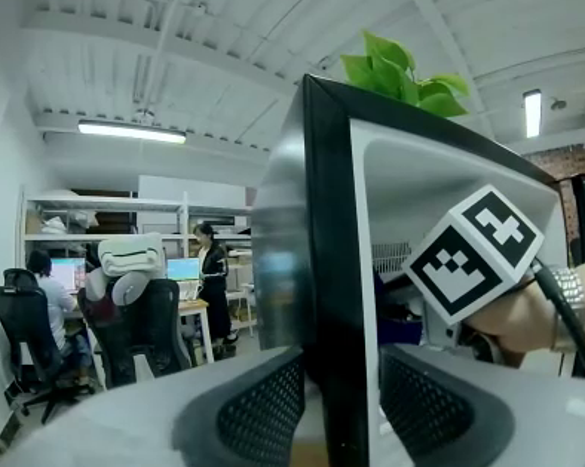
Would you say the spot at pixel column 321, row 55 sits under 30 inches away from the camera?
nope
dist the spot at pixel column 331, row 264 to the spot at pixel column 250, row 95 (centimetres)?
~287.1 centimetres
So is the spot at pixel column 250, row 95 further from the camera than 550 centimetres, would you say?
nope
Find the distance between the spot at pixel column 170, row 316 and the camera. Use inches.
Estimated at 49.4 inches.
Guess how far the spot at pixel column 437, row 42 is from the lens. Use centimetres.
Somewhere near 135.7 centimetres.
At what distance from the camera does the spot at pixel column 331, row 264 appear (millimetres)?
It's 87 millimetres away.
